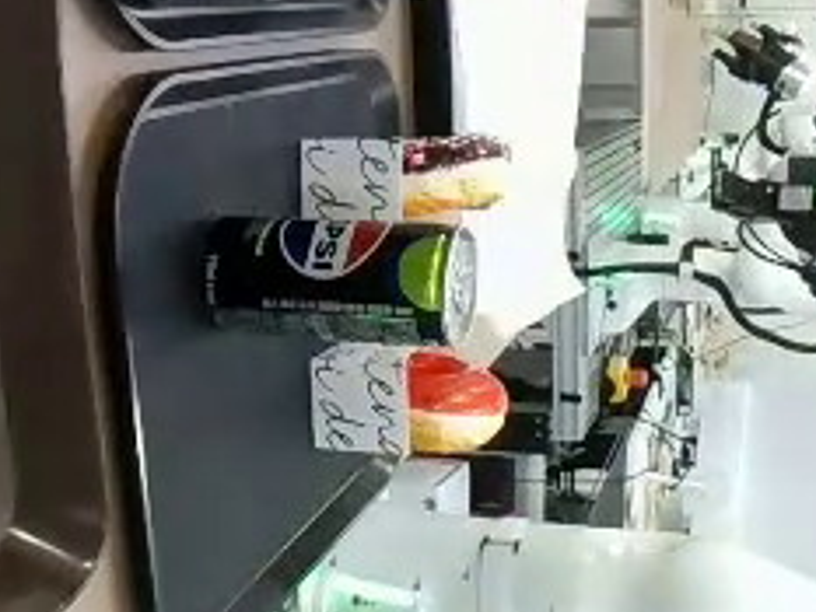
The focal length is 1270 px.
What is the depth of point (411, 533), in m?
1.121
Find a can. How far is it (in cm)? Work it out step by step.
Location: (386, 285)
Edge pixels: (336, 336), (343, 221)
Size in pixels = sqrt((343 - 336)^2 + (336 - 221)^2) = 115 px
Physical size ≈ 4.8 cm
Distance from the camera = focal length * physical size / size in pixels = 1270 * 4.8 / 115 = 53.0 cm
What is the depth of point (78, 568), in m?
0.424
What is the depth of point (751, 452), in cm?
273.6
